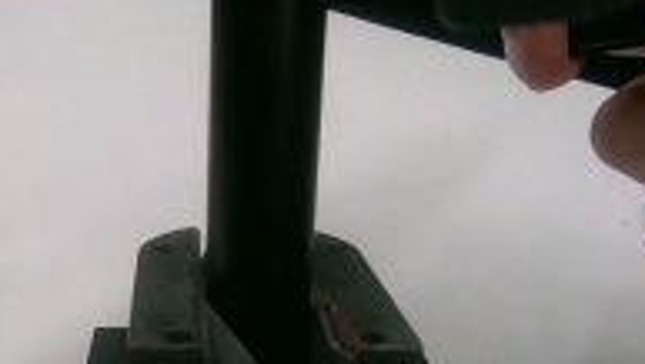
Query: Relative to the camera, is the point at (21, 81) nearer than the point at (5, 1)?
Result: Yes
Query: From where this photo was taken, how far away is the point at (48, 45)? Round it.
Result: About 39cm
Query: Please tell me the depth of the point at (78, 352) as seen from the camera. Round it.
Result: About 20cm
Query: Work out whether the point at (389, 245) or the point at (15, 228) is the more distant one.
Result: The point at (389, 245)
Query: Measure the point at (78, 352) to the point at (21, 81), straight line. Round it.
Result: About 19cm
